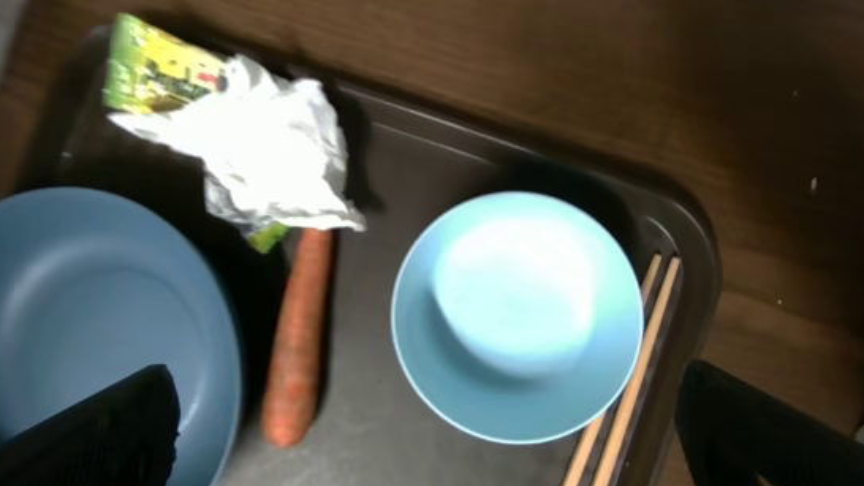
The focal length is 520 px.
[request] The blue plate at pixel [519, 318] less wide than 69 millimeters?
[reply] Nope.
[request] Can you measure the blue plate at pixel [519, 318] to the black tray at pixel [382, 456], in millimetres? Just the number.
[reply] 112
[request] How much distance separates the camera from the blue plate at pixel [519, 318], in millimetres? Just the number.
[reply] 283
